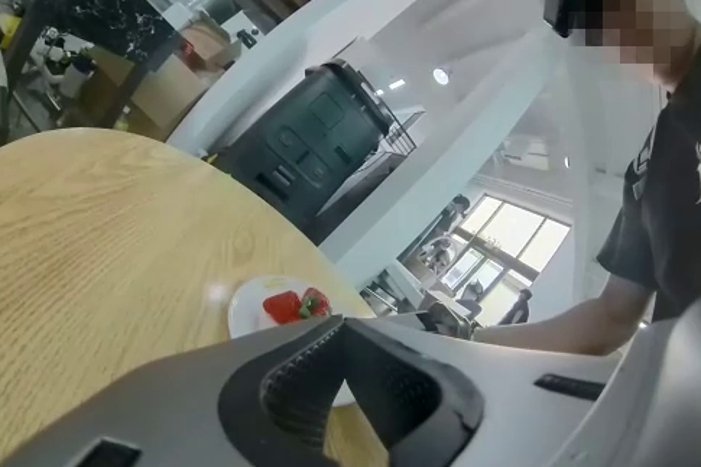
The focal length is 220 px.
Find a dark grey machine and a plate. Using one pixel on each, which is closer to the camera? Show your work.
Dark grey machine: pixel (318, 139), depth ≈ 102.3 cm
Plate: pixel (247, 302), depth ≈ 16.7 cm
Depths: 16.7 < 102.3
Closer: plate
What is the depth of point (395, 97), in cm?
578.9
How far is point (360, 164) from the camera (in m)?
1.180
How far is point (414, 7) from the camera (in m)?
4.224
